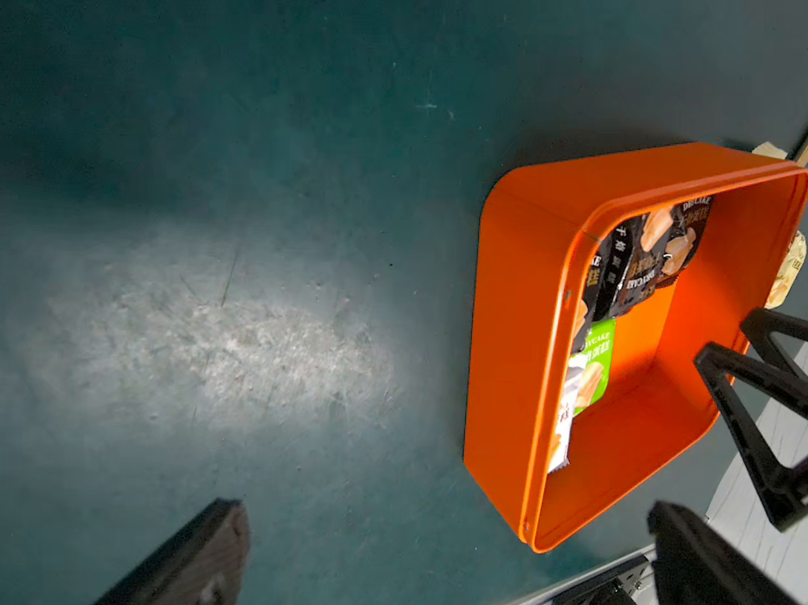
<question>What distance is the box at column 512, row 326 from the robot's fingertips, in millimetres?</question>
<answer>99 mm</answer>
